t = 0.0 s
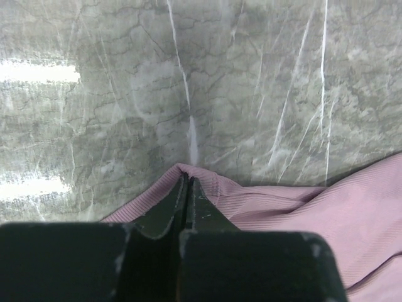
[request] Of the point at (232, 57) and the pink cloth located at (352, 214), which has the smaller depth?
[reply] The point at (232, 57).
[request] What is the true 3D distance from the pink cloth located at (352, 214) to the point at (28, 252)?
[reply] 24.7 centimetres.
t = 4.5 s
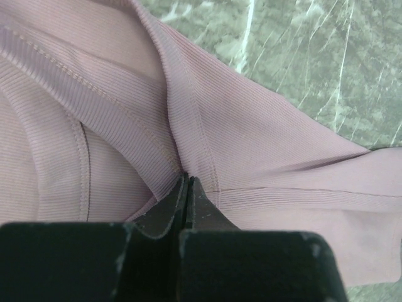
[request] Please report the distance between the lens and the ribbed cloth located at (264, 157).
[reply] 19.1 centimetres.
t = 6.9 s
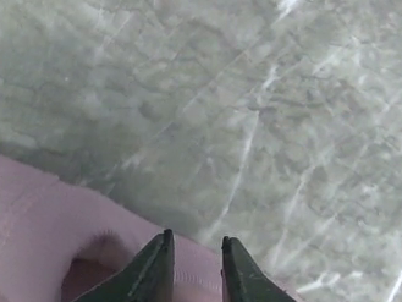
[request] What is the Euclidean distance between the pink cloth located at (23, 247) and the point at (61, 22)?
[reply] 7.4 centimetres.
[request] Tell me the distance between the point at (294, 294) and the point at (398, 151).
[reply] 8.8 centimetres.
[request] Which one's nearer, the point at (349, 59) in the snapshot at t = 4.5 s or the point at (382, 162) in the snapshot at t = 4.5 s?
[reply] The point at (349, 59) in the snapshot at t = 4.5 s.
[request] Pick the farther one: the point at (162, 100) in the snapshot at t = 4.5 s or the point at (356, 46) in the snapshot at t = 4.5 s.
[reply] The point at (356, 46) in the snapshot at t = 4.5 s.
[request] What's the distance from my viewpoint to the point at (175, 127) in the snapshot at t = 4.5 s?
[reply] 15.2 centimetres.
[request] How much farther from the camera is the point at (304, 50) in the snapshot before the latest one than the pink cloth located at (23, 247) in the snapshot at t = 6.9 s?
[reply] 3.9 centimetres.
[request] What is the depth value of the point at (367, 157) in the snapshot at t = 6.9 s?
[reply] 22.7 centimetres.
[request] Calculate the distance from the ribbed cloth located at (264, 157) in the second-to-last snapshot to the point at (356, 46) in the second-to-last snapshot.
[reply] 14.1 centimetres.
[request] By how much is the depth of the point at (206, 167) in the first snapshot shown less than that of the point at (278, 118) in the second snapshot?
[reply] 2.7 centimetres.
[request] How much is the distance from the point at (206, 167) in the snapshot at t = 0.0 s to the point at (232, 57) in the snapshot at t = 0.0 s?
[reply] 6.8 centimetres.
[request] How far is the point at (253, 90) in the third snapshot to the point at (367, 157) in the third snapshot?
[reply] 7.2 centimetres.
